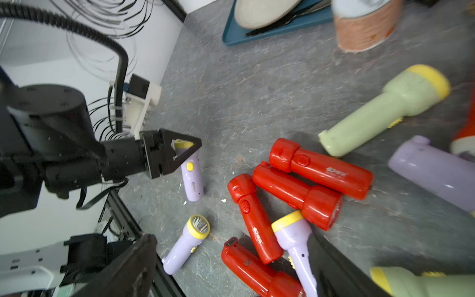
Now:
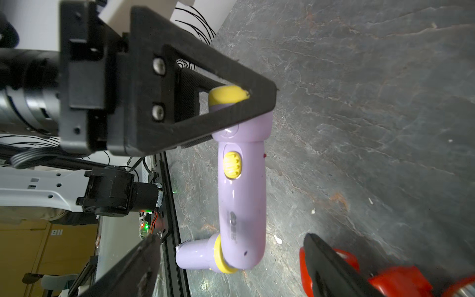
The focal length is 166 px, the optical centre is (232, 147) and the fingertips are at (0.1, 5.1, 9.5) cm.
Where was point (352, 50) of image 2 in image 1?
[223, 95]
